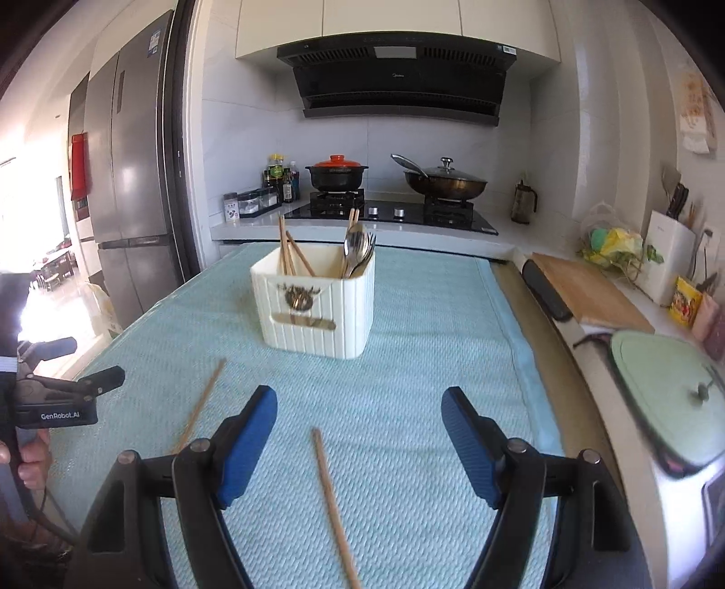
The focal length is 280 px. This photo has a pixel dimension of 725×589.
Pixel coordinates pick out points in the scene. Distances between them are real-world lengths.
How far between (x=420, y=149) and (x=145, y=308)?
1.577 meters

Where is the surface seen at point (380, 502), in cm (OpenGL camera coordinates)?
(2.0, -17.6, -21.6)

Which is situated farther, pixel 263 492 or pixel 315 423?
pixel 315 423

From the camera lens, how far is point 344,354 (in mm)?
386

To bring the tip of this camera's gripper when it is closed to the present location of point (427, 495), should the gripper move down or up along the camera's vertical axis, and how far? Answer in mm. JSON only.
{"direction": "down", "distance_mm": 138}

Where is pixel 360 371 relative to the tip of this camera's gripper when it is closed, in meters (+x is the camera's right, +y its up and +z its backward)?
(0.001, -0.043, -0.246)

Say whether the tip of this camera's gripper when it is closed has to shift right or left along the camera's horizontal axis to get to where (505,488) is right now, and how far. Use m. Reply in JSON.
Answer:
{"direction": "right", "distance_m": 0.039}

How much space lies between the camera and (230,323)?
470 millimetres

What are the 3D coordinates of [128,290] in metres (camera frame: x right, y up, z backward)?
(-1.246, 0.126, -1.124)

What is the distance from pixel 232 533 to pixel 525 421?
1.141 ft

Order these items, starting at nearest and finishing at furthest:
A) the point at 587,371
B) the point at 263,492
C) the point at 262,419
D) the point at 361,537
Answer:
the point at 262,419, the point at 361,537, the point at 263,492, the point at 587,371

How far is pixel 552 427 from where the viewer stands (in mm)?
268

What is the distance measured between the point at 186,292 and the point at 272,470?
20.10 inches

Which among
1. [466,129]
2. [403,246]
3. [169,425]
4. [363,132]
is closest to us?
[169,425]

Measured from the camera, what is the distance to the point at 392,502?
21.6cm

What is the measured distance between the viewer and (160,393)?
316 mm

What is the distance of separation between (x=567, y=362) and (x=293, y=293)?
451 millimetres

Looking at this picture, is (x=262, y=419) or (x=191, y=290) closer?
(x=262, y=419)

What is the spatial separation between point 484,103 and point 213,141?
109.0 centimetres

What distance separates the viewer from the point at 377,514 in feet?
0.674

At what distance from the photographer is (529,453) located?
2.50 inches

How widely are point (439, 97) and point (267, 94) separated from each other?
2.659ft

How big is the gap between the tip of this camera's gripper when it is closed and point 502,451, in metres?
0.075

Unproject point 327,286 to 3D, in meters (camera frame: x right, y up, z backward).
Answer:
(-0.037, 0.032, -0.335)

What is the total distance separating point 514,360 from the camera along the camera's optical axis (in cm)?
37.9

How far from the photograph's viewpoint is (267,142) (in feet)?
3.679

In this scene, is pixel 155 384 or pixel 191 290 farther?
pixel 191 290
